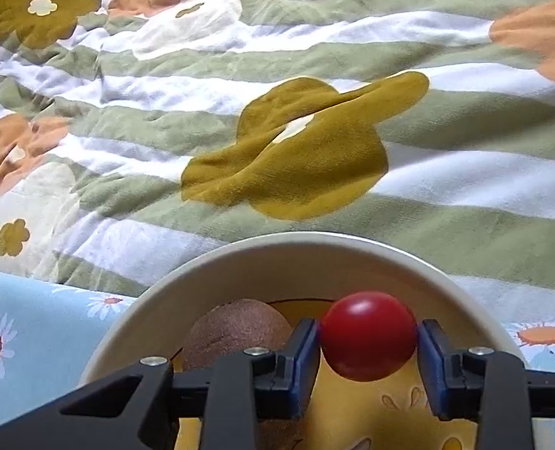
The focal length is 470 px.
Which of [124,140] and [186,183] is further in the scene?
[124,140]

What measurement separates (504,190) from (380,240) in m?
0.129

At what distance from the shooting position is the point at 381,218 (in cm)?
44.1

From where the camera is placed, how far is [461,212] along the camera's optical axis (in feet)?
1.361

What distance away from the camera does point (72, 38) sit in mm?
958

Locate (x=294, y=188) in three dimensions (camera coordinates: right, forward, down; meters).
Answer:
(0.017, 0.495, -0.039)

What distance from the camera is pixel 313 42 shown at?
66.0 centimetres

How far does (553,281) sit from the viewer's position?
34.6 centimetres

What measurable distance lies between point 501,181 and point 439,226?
79mm

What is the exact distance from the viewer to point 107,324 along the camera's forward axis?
26.0cm

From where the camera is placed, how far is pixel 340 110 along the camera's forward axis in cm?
51.1

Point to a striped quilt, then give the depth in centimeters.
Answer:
[422,82], 48.9 centimeters

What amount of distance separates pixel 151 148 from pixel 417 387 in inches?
22.48

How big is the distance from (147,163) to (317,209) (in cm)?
29.2

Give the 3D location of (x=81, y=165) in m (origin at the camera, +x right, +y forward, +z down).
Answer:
(-0.318, 0.709, -0.092)

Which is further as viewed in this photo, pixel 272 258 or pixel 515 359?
pixel 272 258

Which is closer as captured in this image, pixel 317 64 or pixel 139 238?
pixel 139 238

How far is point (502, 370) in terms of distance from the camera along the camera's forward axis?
84 millimetres
